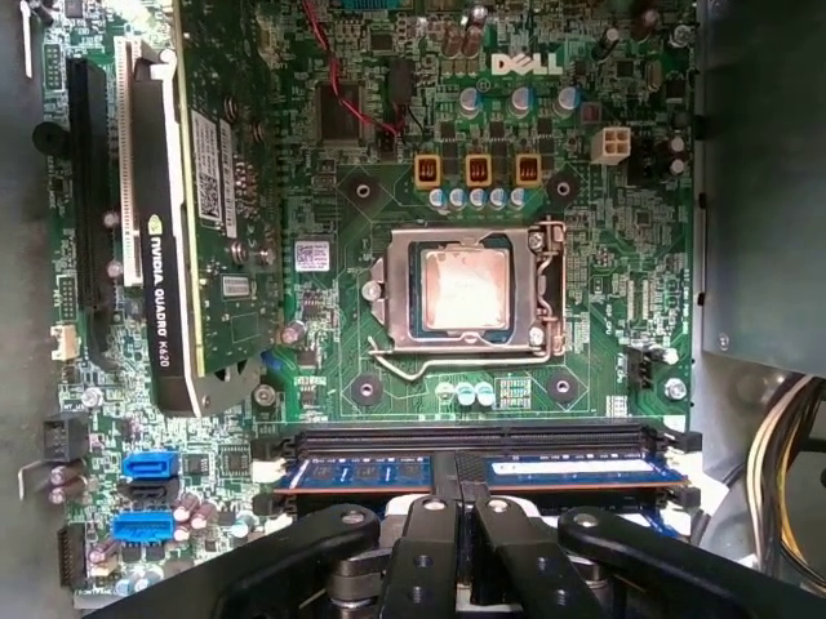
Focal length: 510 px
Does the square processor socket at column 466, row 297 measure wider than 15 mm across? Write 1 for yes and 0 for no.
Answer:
1
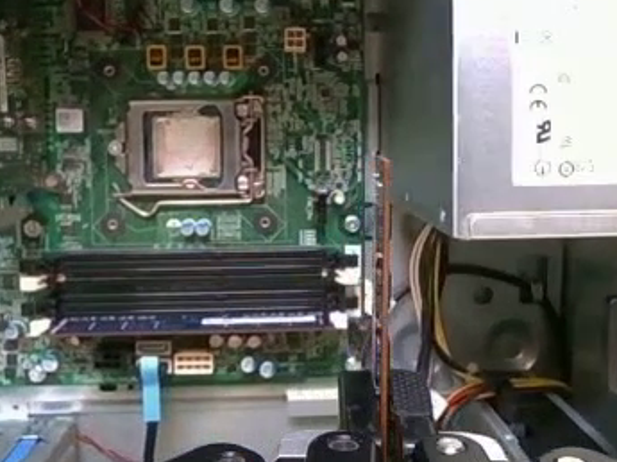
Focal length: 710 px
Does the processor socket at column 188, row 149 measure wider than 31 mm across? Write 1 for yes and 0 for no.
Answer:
1
